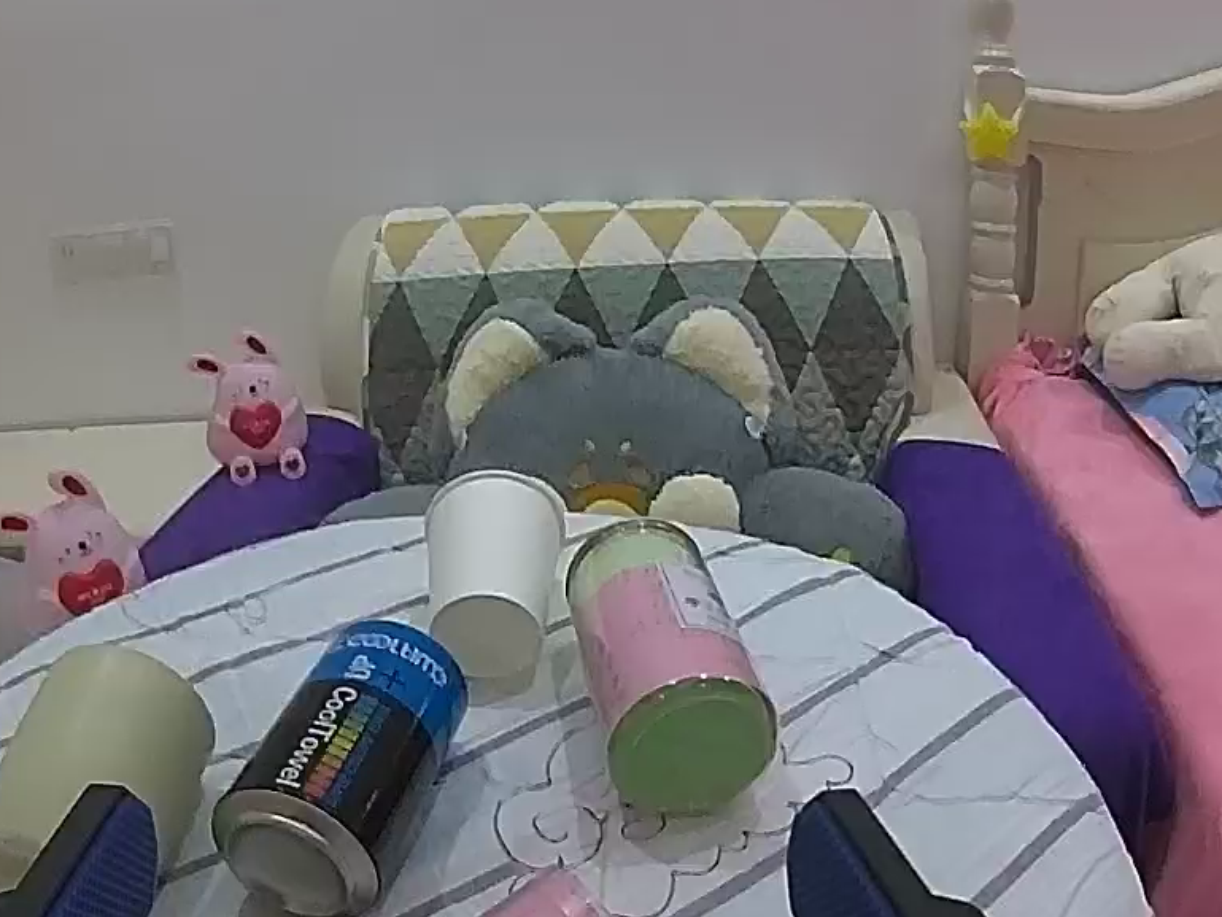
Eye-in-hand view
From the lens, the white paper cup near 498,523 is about 0.472 metres away.
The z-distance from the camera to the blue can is 0.311 metres.
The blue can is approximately 0.061 metres in width.
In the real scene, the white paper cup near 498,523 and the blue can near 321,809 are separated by 0.198 metres, point to point.
